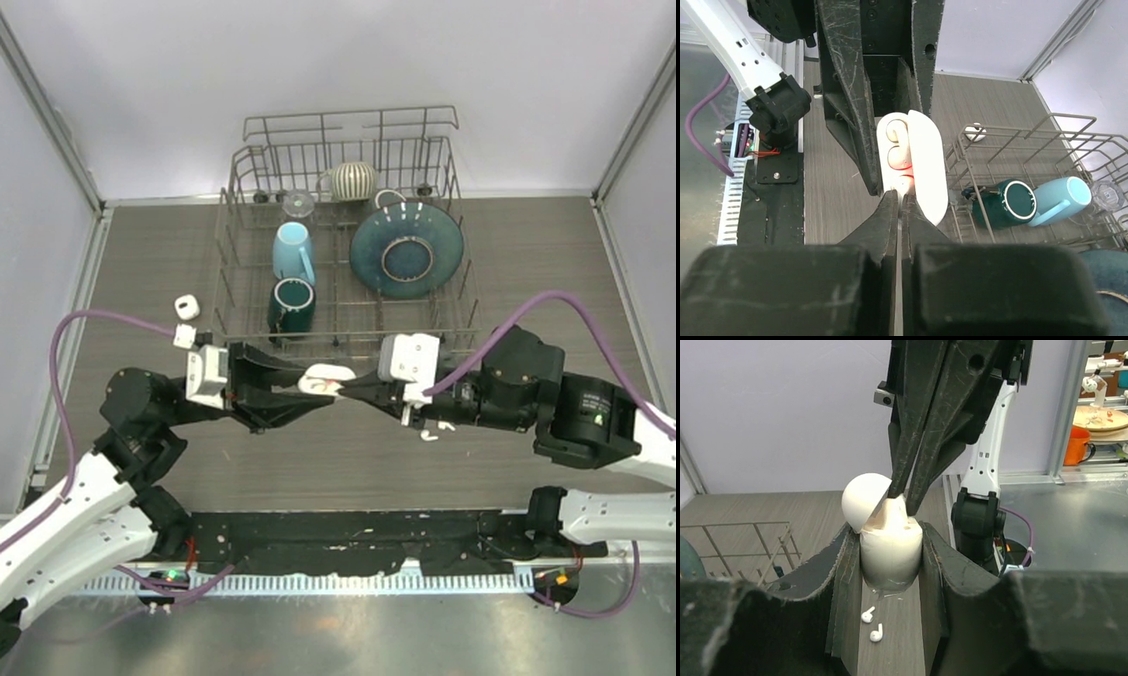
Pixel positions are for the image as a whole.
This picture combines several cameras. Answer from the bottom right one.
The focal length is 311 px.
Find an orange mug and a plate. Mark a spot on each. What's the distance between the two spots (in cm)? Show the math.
Orange mug: pixel (1081, 446), depth ≈ 81.6 cm
Plate: pixel (1100, 419), depth ≈ 95.9 cm
Offset across the image ≈ 18.1 cm
Depth offset = 95.9 − 81.6 = 14.3 cm
Straight-line distance = √(offset across the image² + depth offset²) = √(18.1² + 14.3²) = 23.1 cm
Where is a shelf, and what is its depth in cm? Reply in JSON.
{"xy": [1118, 436], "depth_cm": 90.1}
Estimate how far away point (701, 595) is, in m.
0.033
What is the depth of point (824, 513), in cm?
75.9
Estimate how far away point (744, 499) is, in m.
0.837
